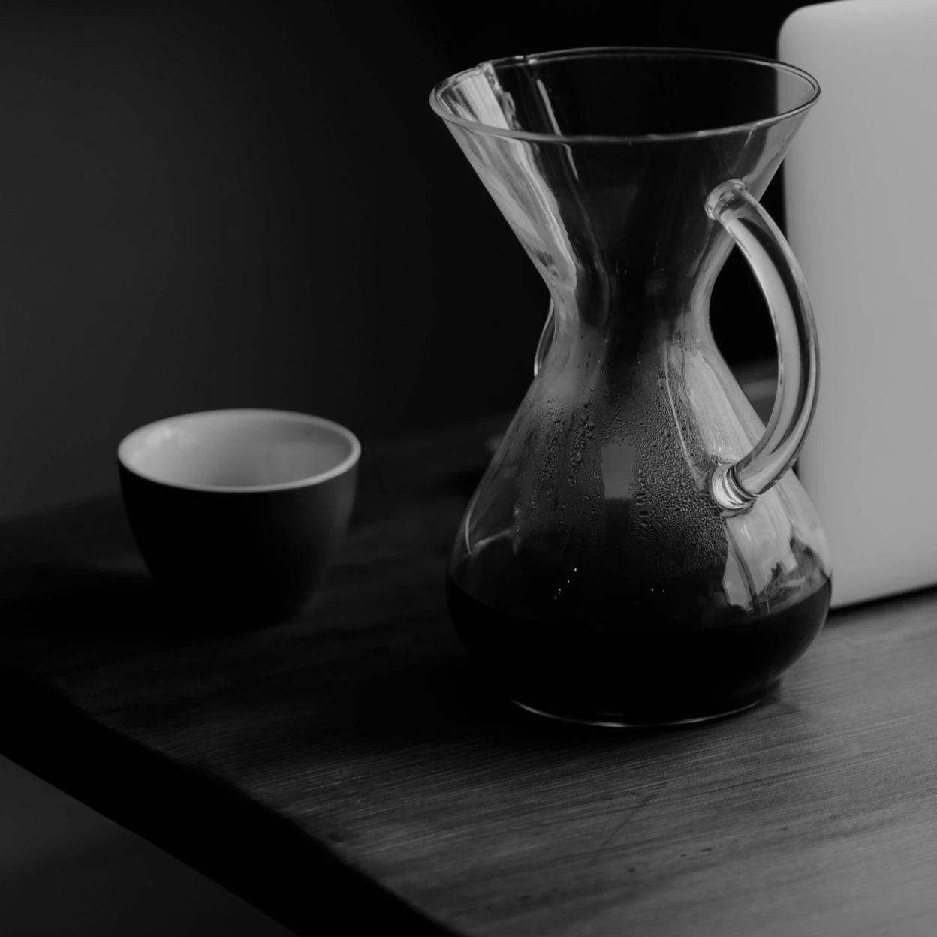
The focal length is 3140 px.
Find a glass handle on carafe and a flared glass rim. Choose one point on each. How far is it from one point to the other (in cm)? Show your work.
Glass handle on carafe: pixel (789, 348), depth ≈ 104.1 cm
Flared glass rim: pixel (616, 54), depth ≈ 111.8 cm
Difference in the image plane ≈ 11.6 cm
Depth difference = 111.8 - 104.1 = 7.7 cm
Straight-line distance = sqrt(difference in the image plane^2 + depth difference^2) = sqrt(11.6^2 + 7.7^2) = 13.9 cm
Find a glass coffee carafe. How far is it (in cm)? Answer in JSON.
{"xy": [643, 393], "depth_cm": 104.9}
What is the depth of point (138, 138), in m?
1.353
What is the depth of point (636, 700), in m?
1.042
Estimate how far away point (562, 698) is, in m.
1.049
